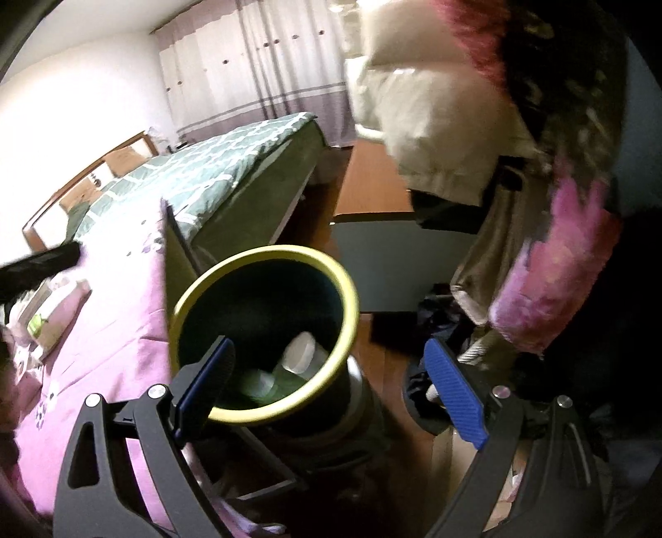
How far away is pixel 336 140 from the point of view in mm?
2592

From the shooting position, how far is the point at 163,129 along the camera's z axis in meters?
2.469

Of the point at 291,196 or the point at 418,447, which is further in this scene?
the point at 291,196

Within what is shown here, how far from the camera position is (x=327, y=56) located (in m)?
1.963

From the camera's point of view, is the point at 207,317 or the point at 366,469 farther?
the point at 366,469

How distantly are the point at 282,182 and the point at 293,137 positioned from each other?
0.414m

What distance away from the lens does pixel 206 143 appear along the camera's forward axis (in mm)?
1982

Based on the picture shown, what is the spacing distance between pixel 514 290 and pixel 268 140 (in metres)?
1.465

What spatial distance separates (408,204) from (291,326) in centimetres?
39.4

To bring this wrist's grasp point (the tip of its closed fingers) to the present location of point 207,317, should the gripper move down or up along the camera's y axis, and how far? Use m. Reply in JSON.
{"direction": "down", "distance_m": 0.028}

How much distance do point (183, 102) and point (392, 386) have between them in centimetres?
376.9

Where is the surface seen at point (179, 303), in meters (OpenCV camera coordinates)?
(-0.195, 0.042, 0.291)

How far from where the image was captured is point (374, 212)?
22.81 inches

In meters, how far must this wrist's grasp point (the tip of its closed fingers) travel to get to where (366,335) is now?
0.844

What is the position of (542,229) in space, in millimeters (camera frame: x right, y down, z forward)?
(143, -28, 124)

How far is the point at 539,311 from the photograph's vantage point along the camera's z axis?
128 millimetres

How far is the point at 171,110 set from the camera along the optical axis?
2484 mm

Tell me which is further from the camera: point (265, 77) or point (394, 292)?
point (265, 77)

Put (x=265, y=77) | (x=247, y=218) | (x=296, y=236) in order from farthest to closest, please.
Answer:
(x=265, y=77)
(x=296, y=236)
(x=247, y=218)

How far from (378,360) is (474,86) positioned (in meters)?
0.854

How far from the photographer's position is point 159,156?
7.170 feet

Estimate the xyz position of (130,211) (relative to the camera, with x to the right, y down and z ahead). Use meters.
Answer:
(-1.172, -0.353, 1.139)

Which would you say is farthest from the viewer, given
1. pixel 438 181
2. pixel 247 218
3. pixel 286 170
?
pixel 286 170

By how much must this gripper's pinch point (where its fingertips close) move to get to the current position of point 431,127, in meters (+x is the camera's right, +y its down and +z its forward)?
(0.080, -0.150, 0.036)

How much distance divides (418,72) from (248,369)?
1.504ft

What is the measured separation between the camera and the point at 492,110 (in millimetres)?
141

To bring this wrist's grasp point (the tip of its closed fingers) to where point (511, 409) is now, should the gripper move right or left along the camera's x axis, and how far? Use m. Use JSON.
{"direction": "right", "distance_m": 0.057}
